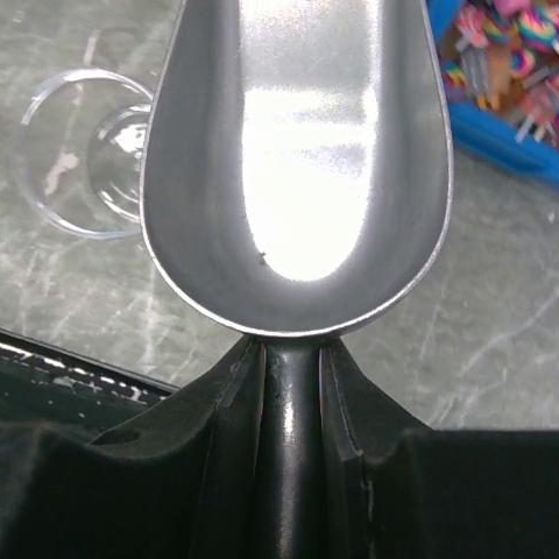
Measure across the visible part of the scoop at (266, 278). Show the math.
Actual span ≈ 6.3 cm
Edges: (164, 278), (420, 278)
Span in pixels = 420 − 164 = 256 px
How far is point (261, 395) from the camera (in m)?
0.109
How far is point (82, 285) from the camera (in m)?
0.358
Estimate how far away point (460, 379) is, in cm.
38.4
